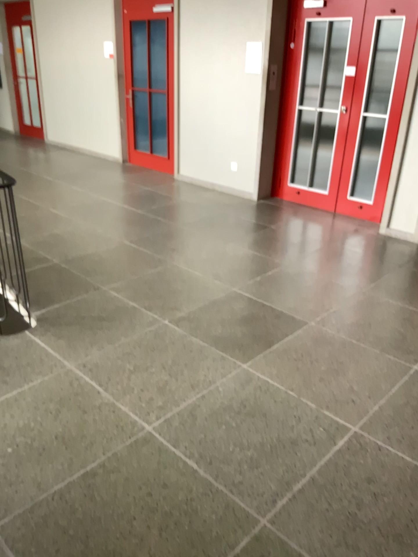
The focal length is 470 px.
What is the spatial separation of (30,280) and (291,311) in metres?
1.93

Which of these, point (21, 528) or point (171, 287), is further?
point (171, 287)

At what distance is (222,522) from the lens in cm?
173

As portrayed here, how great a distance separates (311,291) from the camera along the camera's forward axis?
3.48 metres

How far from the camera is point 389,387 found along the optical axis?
248cm

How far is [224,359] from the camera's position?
2.68 m

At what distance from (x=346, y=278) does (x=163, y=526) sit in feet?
8.27

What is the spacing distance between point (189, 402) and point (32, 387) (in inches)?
32.0

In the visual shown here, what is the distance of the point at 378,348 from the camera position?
2.82 meters

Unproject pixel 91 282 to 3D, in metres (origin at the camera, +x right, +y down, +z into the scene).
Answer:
(-0.87, 0.08, 3.48)

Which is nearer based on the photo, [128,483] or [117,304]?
[128,483]

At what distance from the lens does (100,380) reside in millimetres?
2475

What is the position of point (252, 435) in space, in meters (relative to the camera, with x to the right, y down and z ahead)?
(0.20, 0.74, 2.14)

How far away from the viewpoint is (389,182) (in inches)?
182

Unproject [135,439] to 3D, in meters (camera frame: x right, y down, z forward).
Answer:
(-0.33, 0.75, 2.10)

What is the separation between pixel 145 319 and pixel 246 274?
102cm

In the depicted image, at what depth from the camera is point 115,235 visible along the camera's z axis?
442 cm

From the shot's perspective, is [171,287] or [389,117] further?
[389,117]

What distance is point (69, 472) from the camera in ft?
6.30

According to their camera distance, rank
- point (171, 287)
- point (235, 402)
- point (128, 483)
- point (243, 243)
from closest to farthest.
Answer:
point (128, 483), point (235, 402), point (171, 287), point (243, 243)

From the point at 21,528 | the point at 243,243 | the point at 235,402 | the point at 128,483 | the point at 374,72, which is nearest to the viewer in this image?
the point at 21,528

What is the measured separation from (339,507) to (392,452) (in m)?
0.42

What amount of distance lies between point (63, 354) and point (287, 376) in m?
1.27
